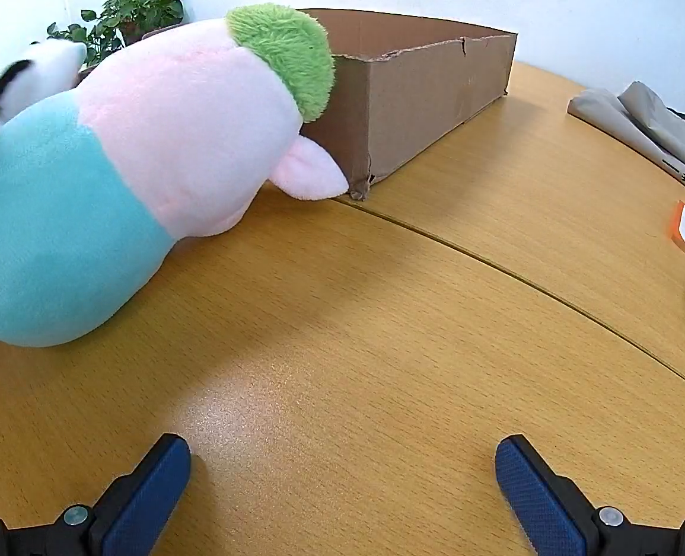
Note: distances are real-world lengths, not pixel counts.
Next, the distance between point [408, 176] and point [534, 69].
64.4 cm
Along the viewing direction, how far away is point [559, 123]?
35.2 cm
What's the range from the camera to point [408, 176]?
23.9 cm
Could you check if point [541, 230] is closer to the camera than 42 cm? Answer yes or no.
Yes
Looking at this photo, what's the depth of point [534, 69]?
60.9 cm
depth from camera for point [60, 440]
11.3 cm
